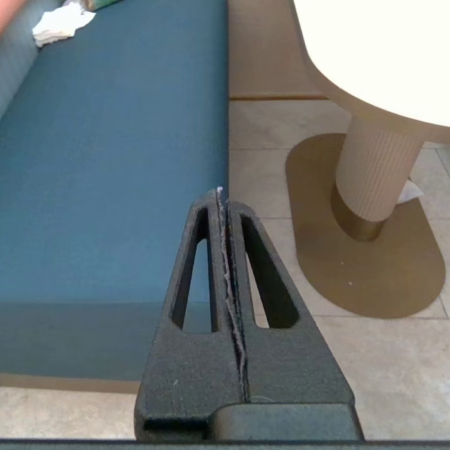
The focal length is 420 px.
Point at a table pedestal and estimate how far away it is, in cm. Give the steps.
Location: (369, 258)
Edge pixels: (348, 134), (381, 317)
Span in pixels = sqrt((381 - 348)**2 + (317 - 134)**2) = 186 px
Actual span ~ 46.0 cm
Distance = focal length * actual span / span in pixels = 420 * 46.0 / 186 = 103.9 cm
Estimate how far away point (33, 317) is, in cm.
62.7
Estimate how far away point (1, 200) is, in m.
0.720
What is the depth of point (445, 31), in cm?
47.0
